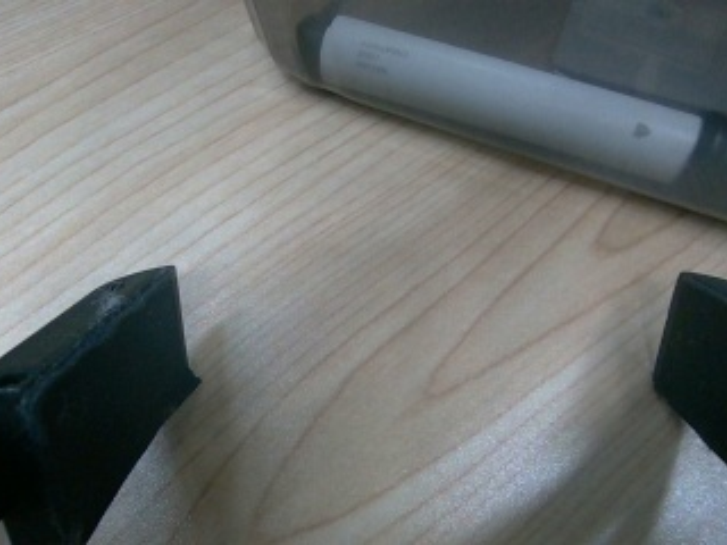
Pixel [326, 387] lies at roughly 97 mm from the camera.
As far as I can tell, pixel [444, 198] is 114 mm from the camera.
Looking through the camera, pixel [430, 271] is about 107 mm away.
Between pixel [278, 182] and pixel [203, 414], the more distant from the lens is pixel [278, 182].
Weighing pixel [669, 78] against pixel [21, 380] for camera distance, the nearer is pixel [21, 380].
